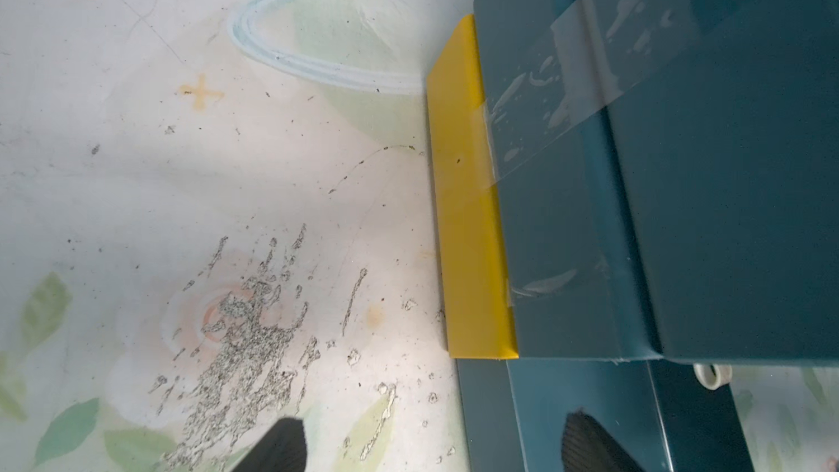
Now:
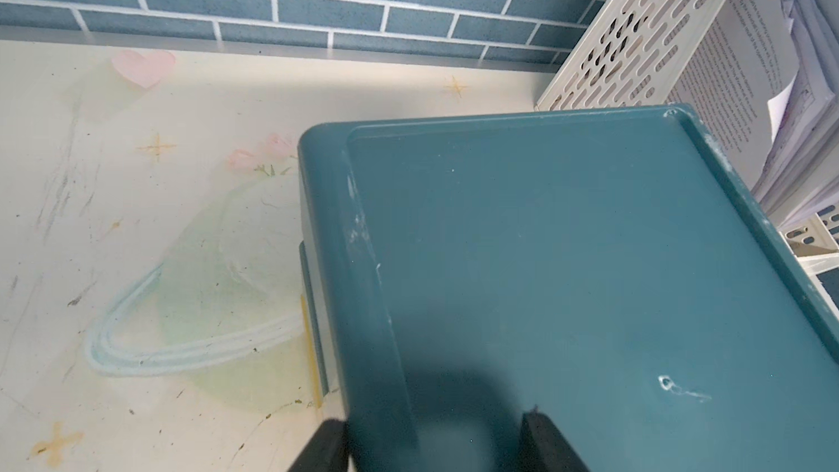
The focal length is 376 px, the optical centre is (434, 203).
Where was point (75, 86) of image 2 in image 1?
out of view
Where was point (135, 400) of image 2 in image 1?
[271, 86]
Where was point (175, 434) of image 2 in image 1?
[305, 127]
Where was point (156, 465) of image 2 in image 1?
[288, 145]
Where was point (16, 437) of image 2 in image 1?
[164, 72]
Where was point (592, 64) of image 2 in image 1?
out of view
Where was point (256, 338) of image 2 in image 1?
[380, 80]
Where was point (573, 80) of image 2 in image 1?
out of view
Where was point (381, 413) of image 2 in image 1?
moved
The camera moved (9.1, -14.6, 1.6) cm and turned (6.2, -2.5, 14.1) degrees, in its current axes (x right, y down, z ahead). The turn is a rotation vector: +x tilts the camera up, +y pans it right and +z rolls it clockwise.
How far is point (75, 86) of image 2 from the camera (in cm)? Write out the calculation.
Same point in image 1: out of view, so can't triangulate
Estimated depth ≈ 34.6 cm
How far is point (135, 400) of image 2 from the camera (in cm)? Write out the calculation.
Same point in image 1: (271, 86)
Lens distortion: small, but non-square pixels can throw off triangulation
Estimated depth ≈ 25.8 cm
